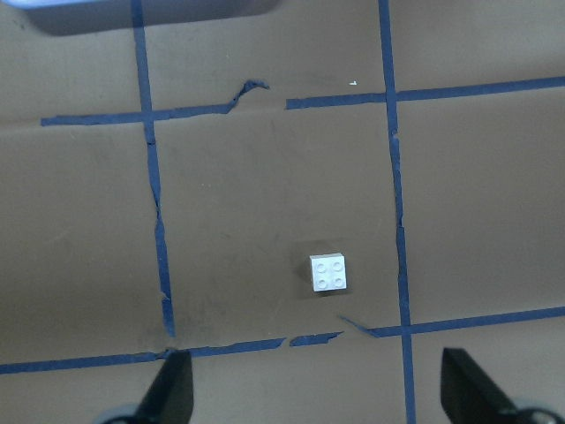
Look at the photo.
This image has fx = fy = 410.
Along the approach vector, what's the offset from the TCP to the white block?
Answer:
To be level with the white block, the gripper must still advance 22.9 cm.
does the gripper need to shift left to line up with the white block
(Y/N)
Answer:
N.
